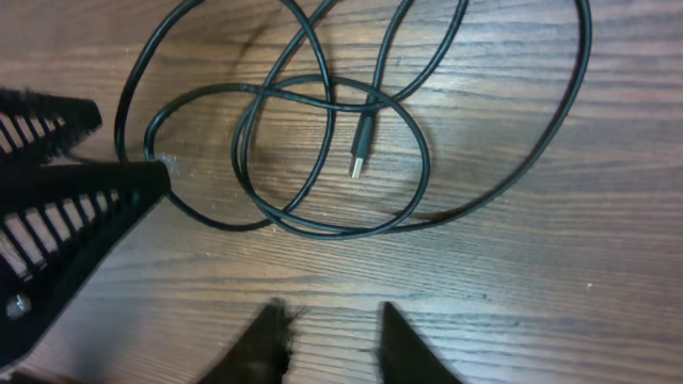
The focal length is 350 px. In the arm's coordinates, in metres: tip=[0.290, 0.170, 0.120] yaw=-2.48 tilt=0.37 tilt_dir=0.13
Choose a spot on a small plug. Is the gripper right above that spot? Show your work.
Small plug: pixel (366, 123)
Spot straight below the gripper: (406, 200)
Error right in the image ~ -0.024 m
Error up in the image ~ 0.046 m
Image right, in the arm's axes = (cos(yaw), sin(yaw)) = (cos(-2.48), sin(-2.48)) = (-0.789, -0.614)
Image up, in the arm's axes = (-sin(yaw), cos(yaw)) = (0.614, -0.789)
Move = error right * image right + error up * image up = -0.024 * (-0.789, -0.614) + 0.046 * (0.614, -0.789) = (0.047, -0.022) m
New position = tip + move = (0.290, 0.170) + (0.047, -0.022) = (0.337, 0.148) m
Length of the move = sqrt(0.047**2 + (-0.022)**2) = 0.052 m
Lined up (within 0.02 m)? 0.052 >= 0.02, so no
